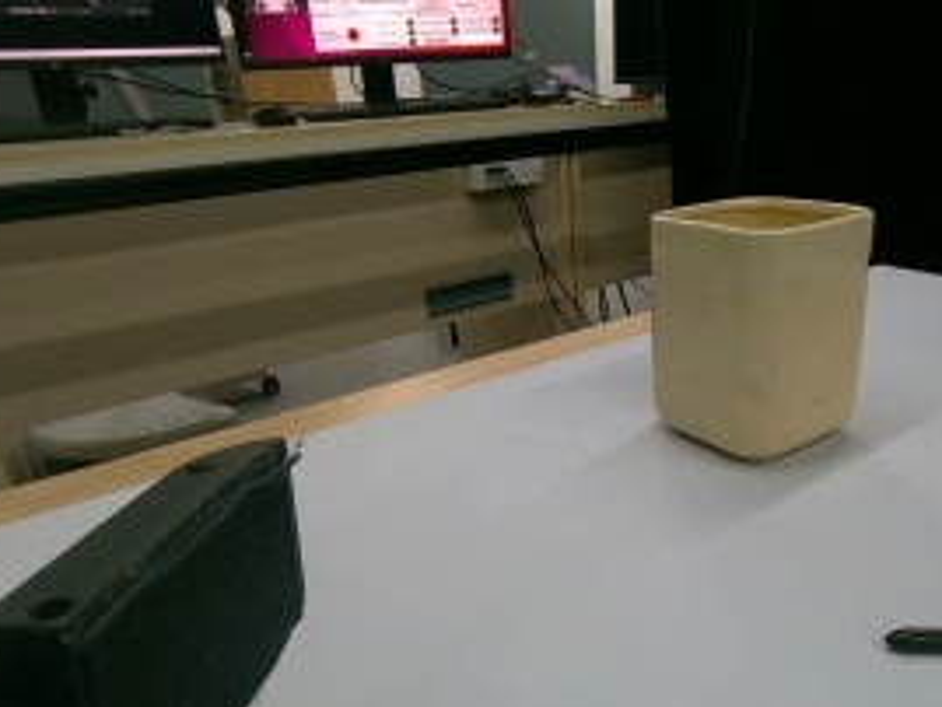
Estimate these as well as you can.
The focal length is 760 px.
Prompt: If the arm drove the camera straight at either of the monitor seen at (369, 36) or the pen seen at (912, 638) at the same speed, which would leave less time to stop before impact?
Response: The pen

Prompt: Which way would you flick the pen seen at (912, 638), right or left from the camera's view, to widen its gap to the monitor seen at (369, 36)?
Response: Right

Prompt: Reading the picture as a north-up map, is the pen seen at (912, 638) further north than the cup seen at (758, 257)?
Response: No

Prompt: If this image were split down the middle into two tiles, which tile would lack the cup seen at (758, 257), right or left?
Response: Left

Prompt: If the pen seen at (912, 638) is struck on the side facing toward the monitor seen at (369, 36), which way does it get knocked from the camera's view, right or left?
Response: Right

Prompt: Which image direction, left or right, takes a centred tool away from the cup seen at (758, 257)?
Response: Left

